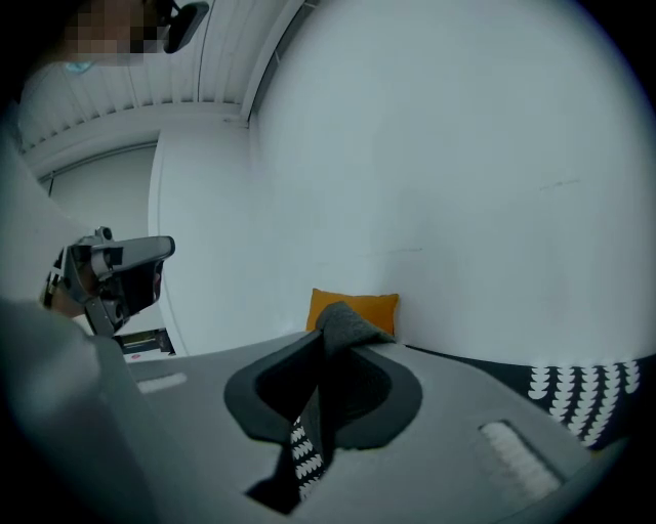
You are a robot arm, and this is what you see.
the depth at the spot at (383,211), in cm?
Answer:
About 41.5cm.
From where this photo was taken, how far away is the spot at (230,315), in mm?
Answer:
1119mm or so.
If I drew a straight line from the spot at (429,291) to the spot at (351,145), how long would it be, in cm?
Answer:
Around 50.8cm.
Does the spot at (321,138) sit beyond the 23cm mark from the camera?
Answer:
Yes.
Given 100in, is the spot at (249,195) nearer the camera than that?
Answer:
Yes.
